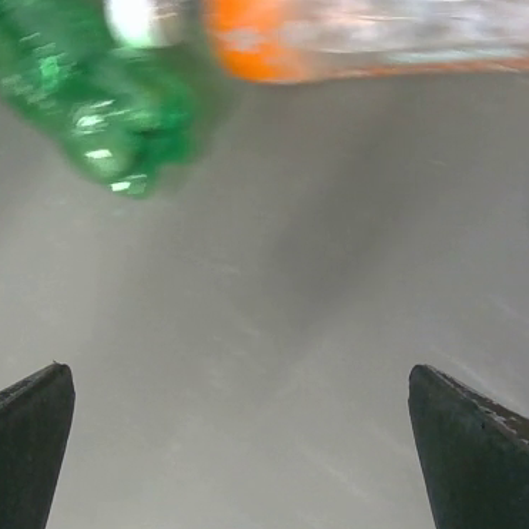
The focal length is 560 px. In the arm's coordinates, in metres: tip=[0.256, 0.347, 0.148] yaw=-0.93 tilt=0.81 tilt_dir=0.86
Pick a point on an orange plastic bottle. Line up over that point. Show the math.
Orange plastic bottle: at (285, 17)
Going straight down, the gripper lands at: (303, 319)
Error right in the image ~ 0.000 m
Error up in the image ~ 0.117 m
Image right, in the arm's axes = (cos(yaw), sin(yaw)) = (cos(-0.93), sin(-0.93)) = (0.598, -0.802)
Image up, in the arm's axes = (-sin(yaw), cos(yaw)) = (0.802, 0.598)
Move = error right * image right + error up * image up = 0.000 * (0.598, -0.802) + 0.117 * (0.802, 0.598) = (0.094, 0.070) m
Target = tip + move = (0.256, 0.347) + (0.094, 0.070) = (0.350, 0.417) m
Distance to move = sqrt(0.094**2 + 0.070**2) = 0.117 m
Lined up to begin with (within 0.02 m)? 0.117 >= 0.02, so no
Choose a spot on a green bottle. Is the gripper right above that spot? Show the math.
Green bottle: at (117, 110)
Going straight down, the gripper lands at: (303, 319)
Error right in the image ~ -0.070 m
Error up in the image ~ 0.090 m
Image right, in the arm's axes = (cos(yaw), sin(yaw)) = (cos(-0.93), sin(-0.93)) = (0.598, -0.802)
Image up, in the arm's axes = (-sin(yaw), cos(yaw)) = (0.802, 0.598)
Move = error right * image right + error up * image up = -0.070 * (0.598, -0.802) + 0.090 * (0.802, 0.598) = (0.030, 0.110) m
Target = tip + move = (0.256, 0.347) + (0.030, 0.110) = (0.286, 0.457) m
Distance to move = sqrt(0.030**2 + 0.110**2) = 0.114 m
Lined up (within 0.02 m)? 0.114 >= 0.02, so no
